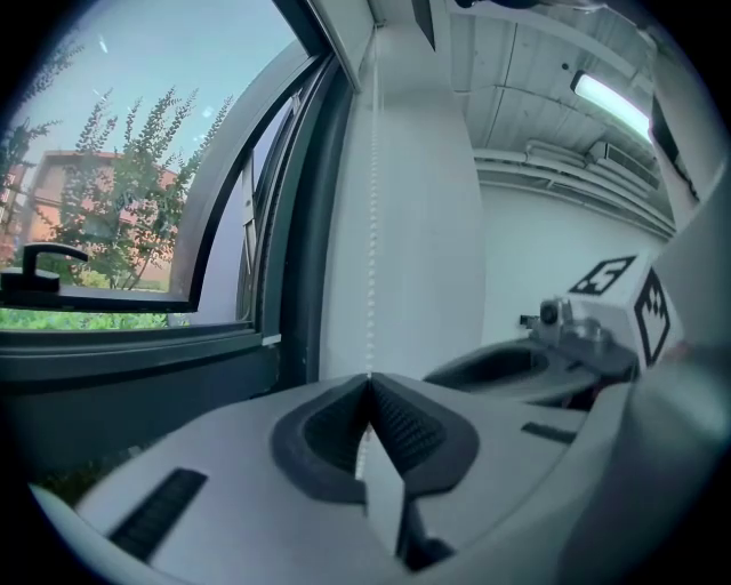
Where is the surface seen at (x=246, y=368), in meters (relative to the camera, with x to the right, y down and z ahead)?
(-0.149, 0.096, 0.179)

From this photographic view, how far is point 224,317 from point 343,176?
34.1 cm

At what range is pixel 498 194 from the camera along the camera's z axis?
151.6 cm

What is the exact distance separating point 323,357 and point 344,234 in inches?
7.53

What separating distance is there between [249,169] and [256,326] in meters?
0.30

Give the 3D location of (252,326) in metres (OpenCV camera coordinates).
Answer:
(-0.141, 0.044, 0.191)

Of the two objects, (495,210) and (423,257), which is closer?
(423,257)

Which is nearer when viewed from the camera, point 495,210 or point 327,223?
point 327,223

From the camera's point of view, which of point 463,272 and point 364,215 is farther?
point 364,215

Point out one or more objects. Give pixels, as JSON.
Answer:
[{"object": "chain", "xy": [371, 230]}]

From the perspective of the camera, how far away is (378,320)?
232mm

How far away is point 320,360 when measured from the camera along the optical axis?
0.828 feet

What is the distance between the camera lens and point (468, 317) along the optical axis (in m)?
0.20

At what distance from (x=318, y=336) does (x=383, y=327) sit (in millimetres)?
98

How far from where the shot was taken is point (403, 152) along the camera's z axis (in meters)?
0.23

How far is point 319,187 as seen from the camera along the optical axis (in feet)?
0.77

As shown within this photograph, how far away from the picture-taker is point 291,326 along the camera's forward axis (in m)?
0.23

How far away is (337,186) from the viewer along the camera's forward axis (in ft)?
0.87
